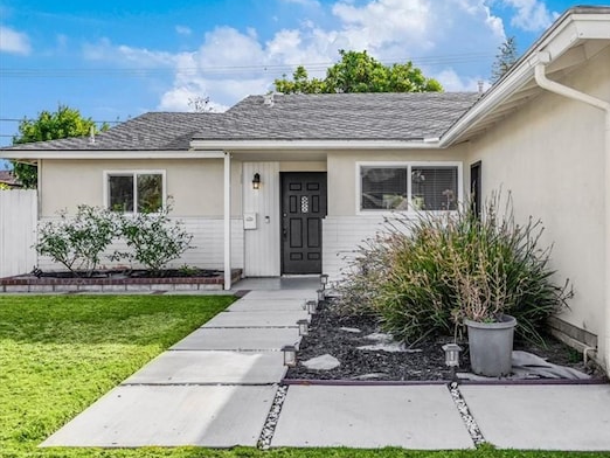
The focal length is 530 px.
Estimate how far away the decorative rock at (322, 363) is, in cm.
489.8
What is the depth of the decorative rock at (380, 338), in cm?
589.3
